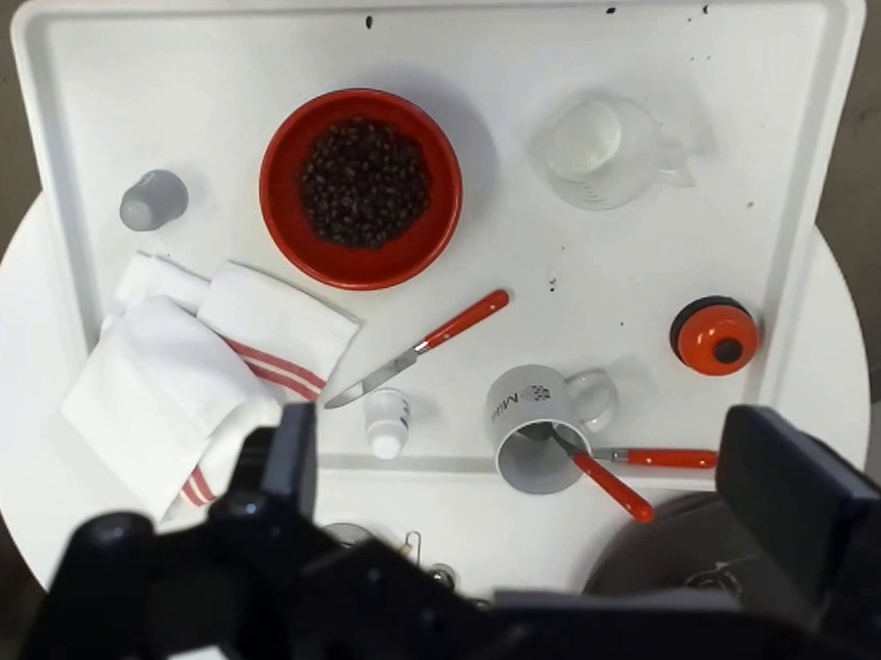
Of the white bottle at (387, 423) and the grey cup at (154, 201), which has the smaller depth?

the grey cup

Test: the grey cup at (154, 201) width greater than 6.2 centimetres?

no

For a 4 centimetres opening, is the orange timer at (716, 338) narrow enough?

no

Find the real distance, not the image one, between the red-handled utensil at (616, 487) and the white bottle at (387, 423). In cm, please.

approximately 22.0 centimetres

